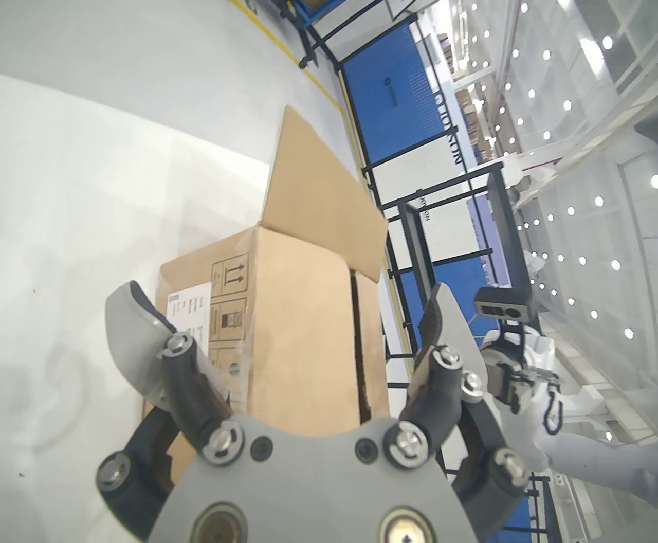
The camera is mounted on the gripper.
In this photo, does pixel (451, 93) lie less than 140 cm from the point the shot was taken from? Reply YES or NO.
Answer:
NO
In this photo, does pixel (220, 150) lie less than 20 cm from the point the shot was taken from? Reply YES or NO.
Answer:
NO
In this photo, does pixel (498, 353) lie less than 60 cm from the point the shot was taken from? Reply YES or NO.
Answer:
YES
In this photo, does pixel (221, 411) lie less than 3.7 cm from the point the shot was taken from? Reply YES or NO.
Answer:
NO
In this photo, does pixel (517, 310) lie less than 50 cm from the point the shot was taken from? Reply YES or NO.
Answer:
YES
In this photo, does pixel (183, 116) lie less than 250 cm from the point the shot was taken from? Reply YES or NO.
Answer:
YES
